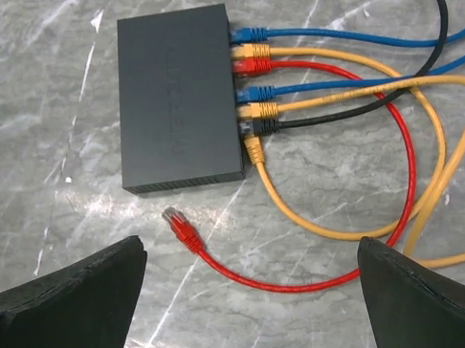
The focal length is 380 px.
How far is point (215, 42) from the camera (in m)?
0.324
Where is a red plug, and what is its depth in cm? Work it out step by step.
Pixel: (186, 232)
Opposite edges: (165, 209), (201, 251)
Apparent size = sqrt((201 - 165)^2 + (251 - 209)^2) = 55 px
Real size: about 4.6 cm
Distance from the camera = focal length * real size / apparent size = 380 * 4.6 / 55 = 31.8 cm
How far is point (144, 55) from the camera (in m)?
0.327
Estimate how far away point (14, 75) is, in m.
0.362
